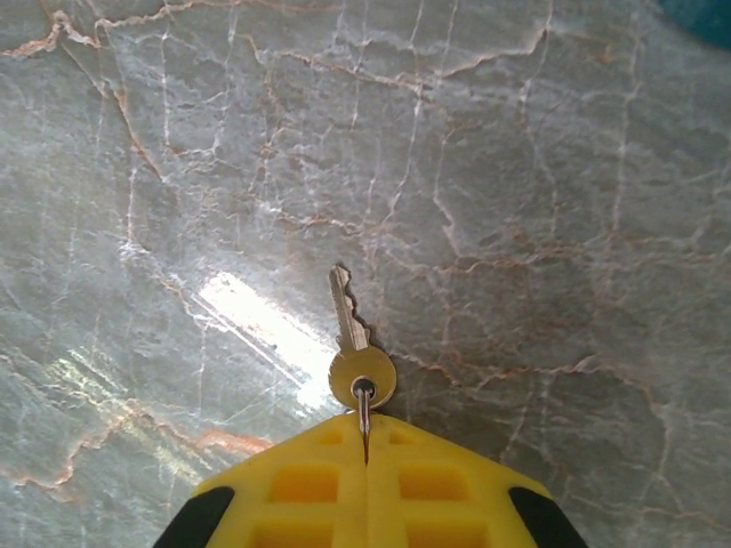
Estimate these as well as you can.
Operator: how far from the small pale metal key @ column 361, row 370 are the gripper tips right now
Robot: 0.014m.
